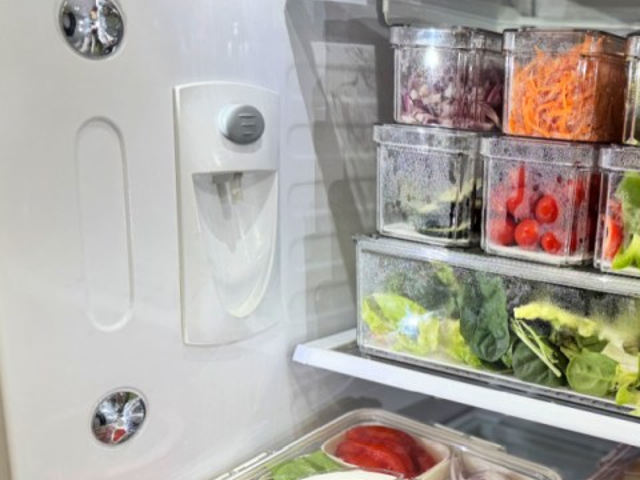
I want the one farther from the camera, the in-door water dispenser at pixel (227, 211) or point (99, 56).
The in-door water dispenser at pixel (227, 211)
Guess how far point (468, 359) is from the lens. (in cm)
94.8 cm
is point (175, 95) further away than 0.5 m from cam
Yes
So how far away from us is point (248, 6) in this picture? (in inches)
33.7 in
